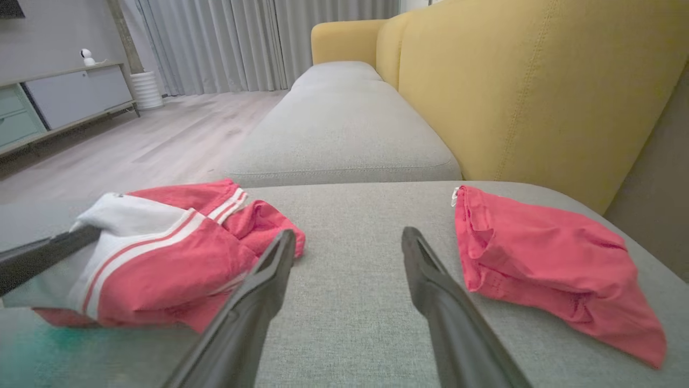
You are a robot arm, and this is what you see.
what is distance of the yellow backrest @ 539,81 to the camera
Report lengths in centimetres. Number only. 43.1
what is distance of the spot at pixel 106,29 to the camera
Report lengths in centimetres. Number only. 246.9
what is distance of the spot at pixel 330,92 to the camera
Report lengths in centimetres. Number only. 105.1
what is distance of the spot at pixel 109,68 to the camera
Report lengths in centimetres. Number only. 219.0
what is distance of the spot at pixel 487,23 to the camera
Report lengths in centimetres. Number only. 52.8
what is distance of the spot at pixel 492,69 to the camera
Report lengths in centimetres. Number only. 50.9
